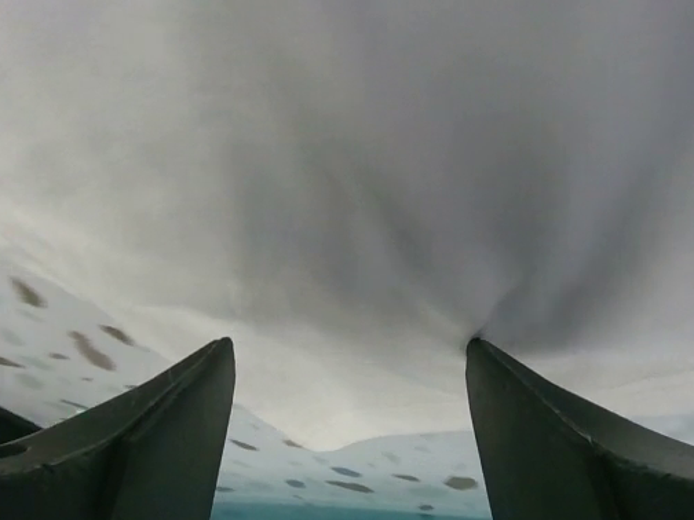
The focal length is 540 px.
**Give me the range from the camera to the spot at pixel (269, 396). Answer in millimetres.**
209

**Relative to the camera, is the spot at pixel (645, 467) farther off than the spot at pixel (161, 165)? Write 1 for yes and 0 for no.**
0

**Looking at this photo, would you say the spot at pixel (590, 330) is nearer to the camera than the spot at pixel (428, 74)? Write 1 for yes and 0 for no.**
0

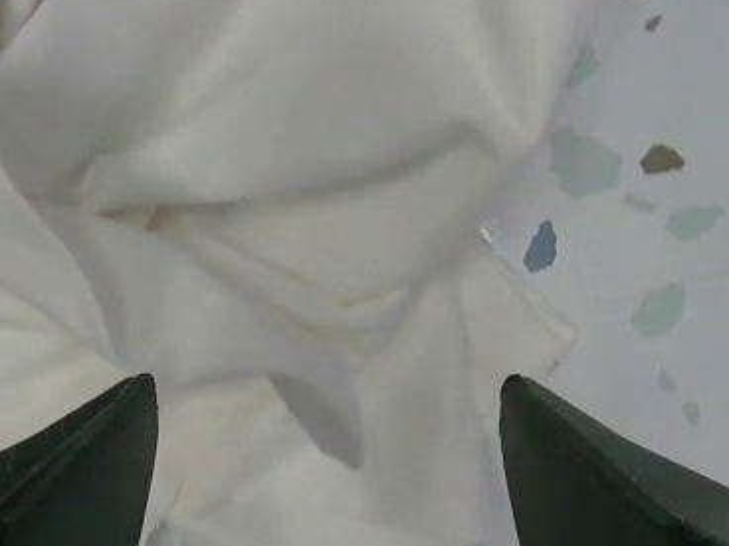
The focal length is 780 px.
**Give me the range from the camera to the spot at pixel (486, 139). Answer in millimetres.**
196

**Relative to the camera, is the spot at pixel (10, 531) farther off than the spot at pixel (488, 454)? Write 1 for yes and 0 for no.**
0

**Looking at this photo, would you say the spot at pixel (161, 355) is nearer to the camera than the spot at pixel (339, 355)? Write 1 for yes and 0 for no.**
1

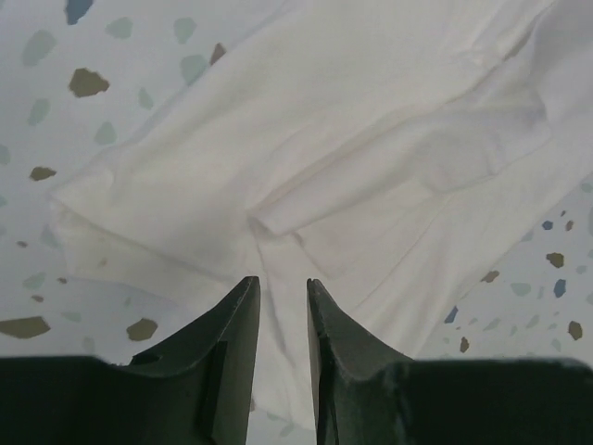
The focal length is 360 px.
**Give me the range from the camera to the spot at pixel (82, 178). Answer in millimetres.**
204

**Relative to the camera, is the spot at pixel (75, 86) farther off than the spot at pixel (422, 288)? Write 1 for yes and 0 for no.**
0

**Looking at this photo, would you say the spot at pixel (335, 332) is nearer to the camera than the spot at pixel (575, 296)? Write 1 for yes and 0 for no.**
1

